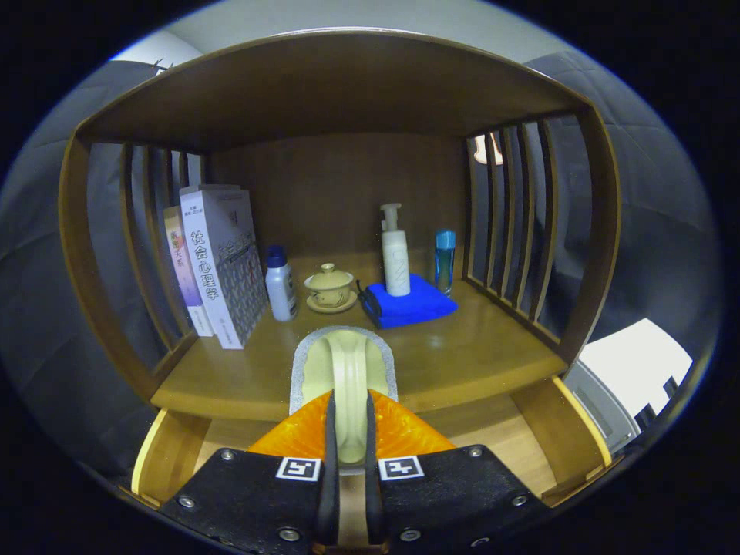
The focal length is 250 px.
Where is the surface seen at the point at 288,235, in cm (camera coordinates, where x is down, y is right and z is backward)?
(-9.5, -15.6, -46.7)

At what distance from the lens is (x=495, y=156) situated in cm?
34.8

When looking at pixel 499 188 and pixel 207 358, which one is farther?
pixel 499 188

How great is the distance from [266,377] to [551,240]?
414 millimetres

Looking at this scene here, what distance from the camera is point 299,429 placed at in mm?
89

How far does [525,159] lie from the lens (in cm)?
27.3

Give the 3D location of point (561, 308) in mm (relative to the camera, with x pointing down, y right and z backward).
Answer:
(140, 836, -851)

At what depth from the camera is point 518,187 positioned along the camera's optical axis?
0.335m

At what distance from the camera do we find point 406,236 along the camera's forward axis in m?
0.502

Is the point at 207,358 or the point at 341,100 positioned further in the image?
the point at 207,358

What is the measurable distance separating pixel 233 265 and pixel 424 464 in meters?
0.349

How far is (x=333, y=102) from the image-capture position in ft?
0.822

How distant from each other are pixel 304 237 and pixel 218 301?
0.784 ft

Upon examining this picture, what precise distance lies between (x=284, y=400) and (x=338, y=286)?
0.698ft

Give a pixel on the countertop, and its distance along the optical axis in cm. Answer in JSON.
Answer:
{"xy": [466, 362], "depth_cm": 27.9}

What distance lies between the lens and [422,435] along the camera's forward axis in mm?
85

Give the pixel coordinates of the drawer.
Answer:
(180,455)

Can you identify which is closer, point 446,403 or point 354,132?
point 446,403

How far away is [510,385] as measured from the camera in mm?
230
